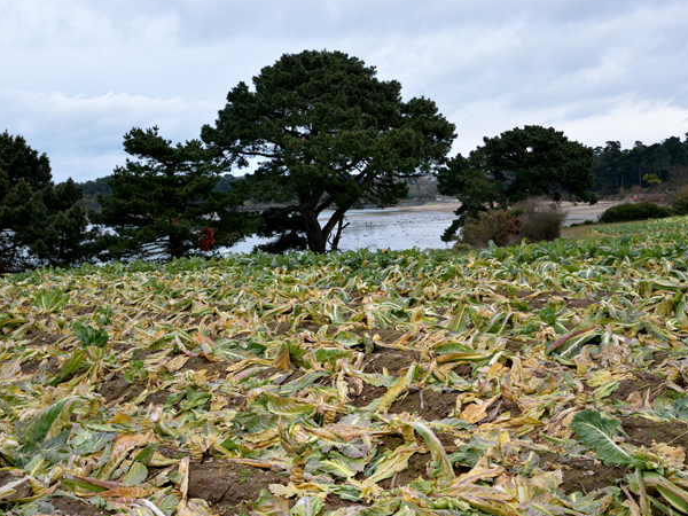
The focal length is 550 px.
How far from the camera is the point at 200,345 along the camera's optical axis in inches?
125

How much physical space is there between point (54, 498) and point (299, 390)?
3.25 ft

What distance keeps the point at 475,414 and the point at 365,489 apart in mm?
567

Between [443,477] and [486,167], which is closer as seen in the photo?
[443,477]

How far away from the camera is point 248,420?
214 cm

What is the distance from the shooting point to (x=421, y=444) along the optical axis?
1.81m

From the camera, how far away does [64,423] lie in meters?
2.17

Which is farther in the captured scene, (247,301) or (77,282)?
(77,282)

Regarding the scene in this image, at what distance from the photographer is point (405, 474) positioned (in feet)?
5.64

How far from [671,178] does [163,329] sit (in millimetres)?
62712

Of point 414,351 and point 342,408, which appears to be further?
point 414,351

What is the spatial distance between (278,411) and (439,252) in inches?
150

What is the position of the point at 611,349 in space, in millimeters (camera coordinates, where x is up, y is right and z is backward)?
(-409, 1202, -2370)

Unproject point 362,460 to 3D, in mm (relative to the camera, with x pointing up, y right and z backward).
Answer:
(-661, 63, -1779)

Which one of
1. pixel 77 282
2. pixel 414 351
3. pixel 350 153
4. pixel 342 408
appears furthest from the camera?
pixel 350 153

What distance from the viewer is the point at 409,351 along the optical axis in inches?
107

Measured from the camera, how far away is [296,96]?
21.4 meters

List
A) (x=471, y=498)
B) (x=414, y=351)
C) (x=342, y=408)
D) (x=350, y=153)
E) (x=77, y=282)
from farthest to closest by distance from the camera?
(x=350, y=153) > (x=77, y=282) > (x=414, y=351) > (x=342, y=408) > (x=471, y=498)

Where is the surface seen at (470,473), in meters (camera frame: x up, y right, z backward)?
(-0.64, 0.38, -1.60)

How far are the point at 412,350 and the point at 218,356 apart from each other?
1061 millimetres

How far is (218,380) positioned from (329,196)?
21184 millimetres

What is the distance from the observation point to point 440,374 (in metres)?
2.31

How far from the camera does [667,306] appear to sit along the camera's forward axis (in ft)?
9.10
